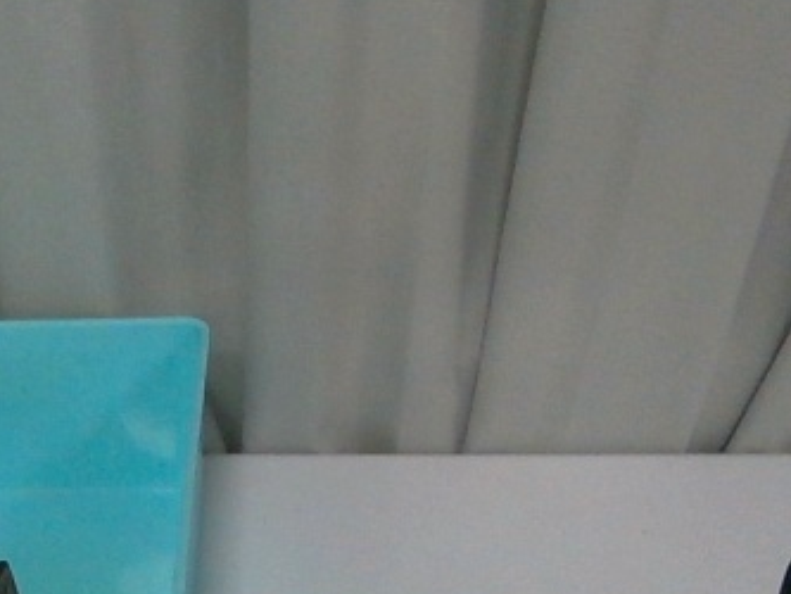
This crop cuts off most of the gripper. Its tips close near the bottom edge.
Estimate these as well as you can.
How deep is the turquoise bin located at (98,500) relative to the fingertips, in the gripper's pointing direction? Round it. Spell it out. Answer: Thirty-two centimetres.
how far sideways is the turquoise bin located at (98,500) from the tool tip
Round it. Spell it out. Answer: Eleven centimetres left.
